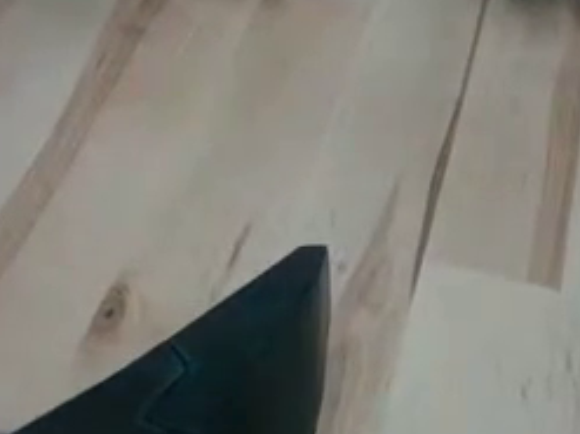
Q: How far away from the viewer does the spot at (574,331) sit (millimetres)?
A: It's 226 millimetres away.
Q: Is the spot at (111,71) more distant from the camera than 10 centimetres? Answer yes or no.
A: yes
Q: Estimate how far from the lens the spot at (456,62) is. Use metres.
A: The camera is 0.283 metres from the spot at (456,62).
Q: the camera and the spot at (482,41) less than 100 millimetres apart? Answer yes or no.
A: no
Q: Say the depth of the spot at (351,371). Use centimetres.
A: 22.3 centimetres.
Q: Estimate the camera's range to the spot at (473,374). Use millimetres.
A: Depth: 221 millimetres.
